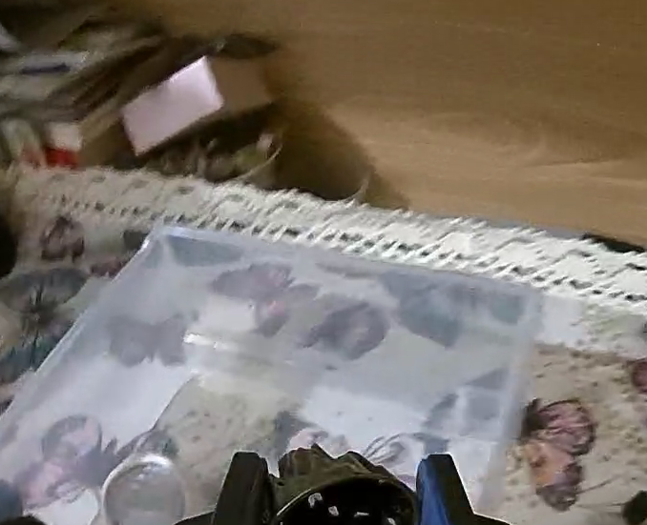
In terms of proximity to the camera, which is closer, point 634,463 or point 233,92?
point 634,463

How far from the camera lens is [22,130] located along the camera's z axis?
1.116ft

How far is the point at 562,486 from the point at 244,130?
10.86 inches

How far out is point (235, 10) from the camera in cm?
36.9

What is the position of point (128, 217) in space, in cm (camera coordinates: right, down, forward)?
(-11.9, -2.9, 34.9)

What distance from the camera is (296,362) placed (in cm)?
27.8

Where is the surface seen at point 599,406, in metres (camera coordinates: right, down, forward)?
(0.125, 0.063, 0.241)

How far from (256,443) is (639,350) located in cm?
19.1

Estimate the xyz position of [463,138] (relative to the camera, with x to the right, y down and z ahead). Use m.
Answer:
(0.089, -0.081, 0.368)

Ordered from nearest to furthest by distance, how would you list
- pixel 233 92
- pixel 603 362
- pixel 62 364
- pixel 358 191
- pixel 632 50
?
pixel 62 364 < pixel 603 362 < pixel 632 50 < pixel 233 92 < pixel 358 191

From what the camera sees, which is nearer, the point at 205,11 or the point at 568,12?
the point at 568,12

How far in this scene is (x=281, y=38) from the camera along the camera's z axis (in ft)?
1.220

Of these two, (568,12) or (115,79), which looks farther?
(115,79)

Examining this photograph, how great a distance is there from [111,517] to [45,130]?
0.853ft

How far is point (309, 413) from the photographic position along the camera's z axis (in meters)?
0.254

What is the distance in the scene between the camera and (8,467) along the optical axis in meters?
0.234

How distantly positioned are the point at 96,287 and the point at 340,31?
215mm

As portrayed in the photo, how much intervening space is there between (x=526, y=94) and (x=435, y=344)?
0.168 meters

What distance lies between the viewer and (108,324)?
21.9 cm

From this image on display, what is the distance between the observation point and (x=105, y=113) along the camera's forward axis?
35.3 cm

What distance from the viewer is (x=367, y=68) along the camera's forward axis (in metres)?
0.363

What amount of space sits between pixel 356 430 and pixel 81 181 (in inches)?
9.27

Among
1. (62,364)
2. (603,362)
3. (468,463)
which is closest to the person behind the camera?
(62,364)
